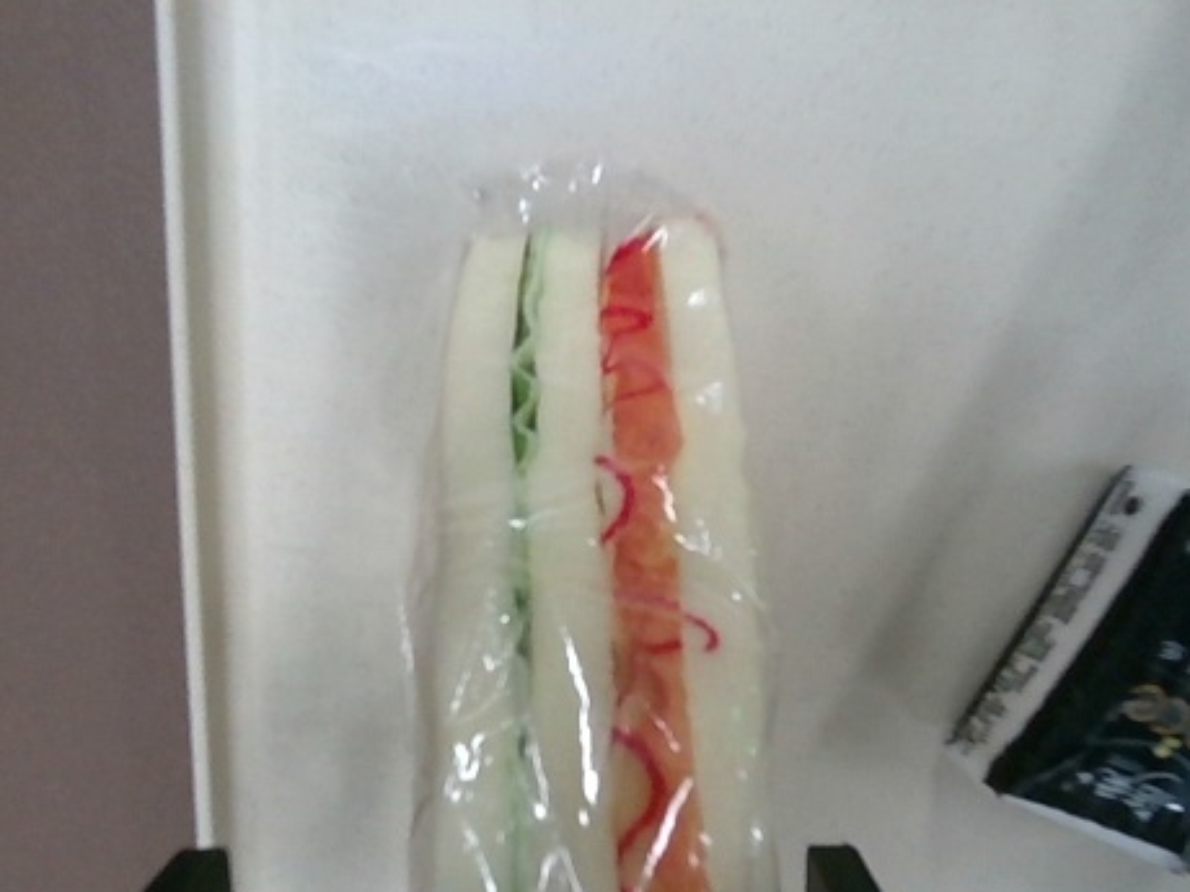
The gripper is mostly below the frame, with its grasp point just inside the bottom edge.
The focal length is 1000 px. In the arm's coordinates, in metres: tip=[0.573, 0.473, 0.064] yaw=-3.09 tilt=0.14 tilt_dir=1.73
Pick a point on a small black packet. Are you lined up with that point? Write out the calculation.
Small black packet: pixel (1162, 712)
Going straight down, the gripper lands at: (528, 858)
Offset right in the picture ≈ 0.123 m
Offset up in the picture ≈ 0.001 m
Picture right, in the arm's axes = (cos(yaw), sin(yaw)) = (cos(-3.09), sin(-3.09)) = (-0.999, -0.052)
Picture up, in the arm's axes = (-sin(yaw), cos(yaw)) = (0.052, -0.999)
Move = offset right * picture right + offset up * picture up = 0.123 * (-0.999, -0.052) + 0.001 * (0.052, -0.999) = (-0.123, -0.007) m
Goal = tip + move = (0.573, 0.473) + (-0.123, -0.007) = (0.450, 0.466) m
Length of the move = sqrt((-0.123)^2 + (-0.007)^2) = 0.123 m
Lined up (within 0.02 m)? 0.123 >= 0.02, so no
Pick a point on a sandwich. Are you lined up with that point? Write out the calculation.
Sandwich: pixel (591, 670)
Going straight down, the gripper lands at: (528, 858)
Offset right in the picture ≈ 0.011 m
Offset up in the picture ≈ 0.034 m
Picture right, in the arm's axes = (cos(yaw), sin(yaw)) = (cos(-3.09), sin(-3.09)) = (-0.999, -0.052)
Picture up, in the arm's axes = (-sin(yaw), cos(yaw)) = (0.052, -0.999)
Move = offset right * picture right + offset up * picture up = 0.011 * (-0.999, -0.052) + 0.034 * (0.052, -0.999) = (-0.009, -0.035) m
Goal = tip + move = (0.573, 0.473) + (-0.009, -0.035) = (0.564, 0.438) m
Length of the move = sqrt((-0.009)^2 + (-0.035)^2) = 0.036 m
Lined up (within 0.02 m)? 0.036 >= 0.02, so no
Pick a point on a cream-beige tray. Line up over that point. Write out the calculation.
Cream-beige tray: pixel (893, 182)
Going straight down, the gripper lands at: (528, 858)
Offset right in the picture ≈ 0.072 m
Offset up in the picture ≈ 0.102 m
Picture right, in the arm's axes = (cos(yaw), sin(yaw)) = (cos(-3.09), sin(-3.09)) = (-0.999, -0.052)
Picture up, in the arm's axes = (-sin(yaw), cos(yaw)) = (0.052, -0.999)
Move = offset right * picture right + offset up * picture up = 0.072 * (-0.999, -0.052) + 0.102 * (0.052, -0.999) = (-0.067, -0.106) m
Goal = tip + move = (0.573, 0.473) + (-0.067, -0.106) = (0.506, 0.367) m
Length of the move = sqrt((-0.067)^2 + (-0.106)^2) = 0.125 m
Lined up to begin with (within 0.02 m)? 0.125 >= 0.02, so no
